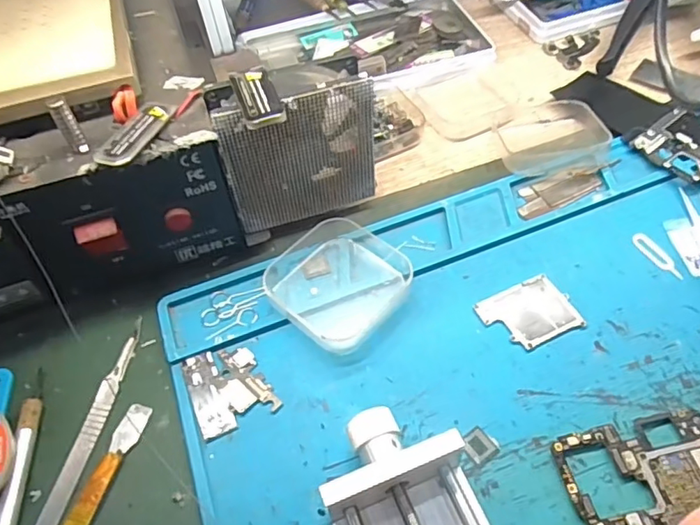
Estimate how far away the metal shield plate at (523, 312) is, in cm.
27.8
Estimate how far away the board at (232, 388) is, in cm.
26.4
